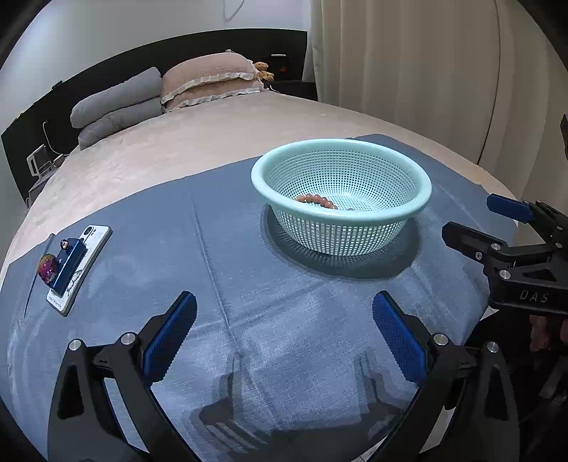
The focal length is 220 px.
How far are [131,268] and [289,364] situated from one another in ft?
0.71

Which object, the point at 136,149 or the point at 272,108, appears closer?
the point at 136,149

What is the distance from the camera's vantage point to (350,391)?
13.0cm

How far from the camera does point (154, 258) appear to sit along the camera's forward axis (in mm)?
234

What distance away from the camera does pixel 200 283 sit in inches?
8.24

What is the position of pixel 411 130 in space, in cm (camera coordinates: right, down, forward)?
(75.7, -59.3, 102.7)

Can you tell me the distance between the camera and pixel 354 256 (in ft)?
0.76

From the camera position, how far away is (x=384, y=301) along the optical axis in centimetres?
9.6

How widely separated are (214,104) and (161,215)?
100.6 cm

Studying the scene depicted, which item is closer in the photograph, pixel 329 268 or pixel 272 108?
pixel 329 268

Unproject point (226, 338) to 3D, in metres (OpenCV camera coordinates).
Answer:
(-0.048, 0.091, 0.167)

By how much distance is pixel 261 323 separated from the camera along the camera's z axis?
17.8cm

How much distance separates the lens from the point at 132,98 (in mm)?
880

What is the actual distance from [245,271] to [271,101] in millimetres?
989

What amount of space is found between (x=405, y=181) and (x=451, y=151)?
520 millimetres

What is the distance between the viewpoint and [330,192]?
32.7 centimetres

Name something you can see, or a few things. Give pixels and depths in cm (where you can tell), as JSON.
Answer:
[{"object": "blue block", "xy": [69, 267]}, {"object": "mint-green perforated basket", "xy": [419, 177], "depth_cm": 21.1}, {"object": "shiny purple ball", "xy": [48, 268]}, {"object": "blue cloth", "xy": [248, 284], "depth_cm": 21.0}, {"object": "white phone", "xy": [95, 238], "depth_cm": 24.9}]

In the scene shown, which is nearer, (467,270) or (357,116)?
(467,270)
